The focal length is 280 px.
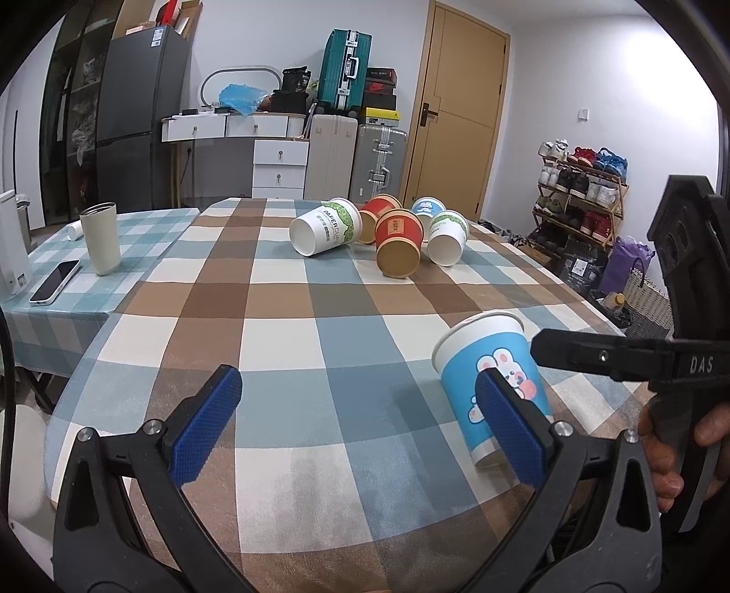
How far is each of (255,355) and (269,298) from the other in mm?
82

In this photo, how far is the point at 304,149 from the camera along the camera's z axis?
63.08 inches

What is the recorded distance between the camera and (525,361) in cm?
14.1

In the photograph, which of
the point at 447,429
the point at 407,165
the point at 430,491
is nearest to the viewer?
the point at 430,491

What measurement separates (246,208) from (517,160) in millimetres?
2613

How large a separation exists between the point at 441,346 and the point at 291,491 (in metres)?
0.129

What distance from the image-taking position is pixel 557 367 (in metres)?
0.104

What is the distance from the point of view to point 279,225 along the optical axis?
0.472 meters

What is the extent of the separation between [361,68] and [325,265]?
178.1 centimetres

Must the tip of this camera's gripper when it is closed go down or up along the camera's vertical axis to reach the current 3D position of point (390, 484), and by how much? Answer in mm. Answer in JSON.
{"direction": "down", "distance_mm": 76}

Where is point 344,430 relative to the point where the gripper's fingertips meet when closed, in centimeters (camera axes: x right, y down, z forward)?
(-0.8, 5.5, 2.8)

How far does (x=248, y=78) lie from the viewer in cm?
152.9

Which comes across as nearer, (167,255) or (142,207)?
(167,255)

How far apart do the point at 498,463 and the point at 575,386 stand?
5.77 inches

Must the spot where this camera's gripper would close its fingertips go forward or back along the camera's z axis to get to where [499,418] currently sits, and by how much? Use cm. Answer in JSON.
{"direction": "back", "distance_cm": 4.4}

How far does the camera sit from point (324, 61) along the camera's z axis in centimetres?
143.2

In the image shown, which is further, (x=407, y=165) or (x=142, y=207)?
(x=407, y=165)

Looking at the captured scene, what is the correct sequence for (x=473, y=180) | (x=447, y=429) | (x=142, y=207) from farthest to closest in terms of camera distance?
(x=473, y=180) > (x=142, y=207) > (x=447, y=429)

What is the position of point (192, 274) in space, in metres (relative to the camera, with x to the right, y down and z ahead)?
(-0.194, -0.015, 0.288)

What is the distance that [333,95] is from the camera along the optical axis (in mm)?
1501

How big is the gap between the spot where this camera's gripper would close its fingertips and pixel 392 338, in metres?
0.121

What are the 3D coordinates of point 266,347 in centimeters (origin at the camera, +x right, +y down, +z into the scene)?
(-7.3, 4.8, 21.2)

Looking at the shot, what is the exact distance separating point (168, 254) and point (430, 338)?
34.8 centimetres

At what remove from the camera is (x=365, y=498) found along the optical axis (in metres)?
0.119

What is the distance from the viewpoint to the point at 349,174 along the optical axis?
5.748 feet

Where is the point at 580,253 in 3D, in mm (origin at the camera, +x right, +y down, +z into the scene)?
(1360, -207, 1313)
